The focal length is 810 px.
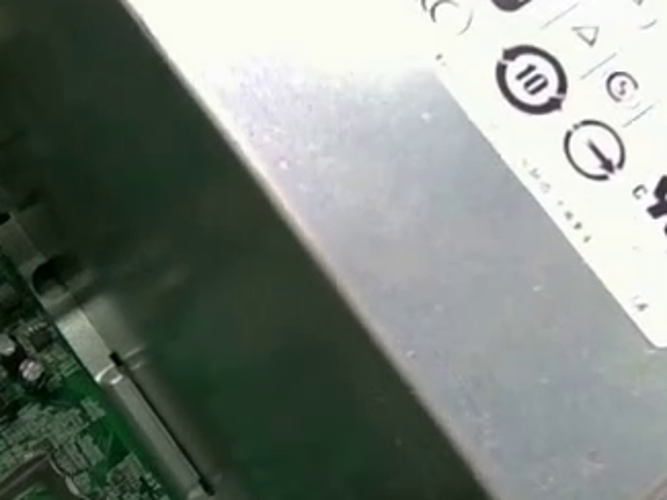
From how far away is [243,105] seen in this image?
0.227 feet

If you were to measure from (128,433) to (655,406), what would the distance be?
5.86 inches

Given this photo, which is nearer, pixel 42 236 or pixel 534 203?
pixel 534 203

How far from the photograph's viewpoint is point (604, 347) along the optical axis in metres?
0.071

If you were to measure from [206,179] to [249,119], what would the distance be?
0.010 metres

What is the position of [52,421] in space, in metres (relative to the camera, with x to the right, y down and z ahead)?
(-0.068, 0.042, 0.189)

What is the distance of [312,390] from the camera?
0.087 metres

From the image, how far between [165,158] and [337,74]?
0.071 ft

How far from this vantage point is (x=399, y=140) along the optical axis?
7.2 centimetres

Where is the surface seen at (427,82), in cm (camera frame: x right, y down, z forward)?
(0.8, -1.4, 7.4)

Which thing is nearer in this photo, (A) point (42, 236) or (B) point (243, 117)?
(B) point (243, 117)

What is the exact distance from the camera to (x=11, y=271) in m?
0.198

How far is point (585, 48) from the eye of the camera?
0.080 m

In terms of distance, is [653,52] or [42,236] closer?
[653,52]

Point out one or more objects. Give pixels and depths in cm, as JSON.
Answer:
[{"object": "silver power supply", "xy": [473, 134], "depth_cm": 7.4}]

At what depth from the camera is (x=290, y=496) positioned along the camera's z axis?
12.8 cm

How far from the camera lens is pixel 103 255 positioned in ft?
0.465

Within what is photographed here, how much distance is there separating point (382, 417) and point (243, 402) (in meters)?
0.048
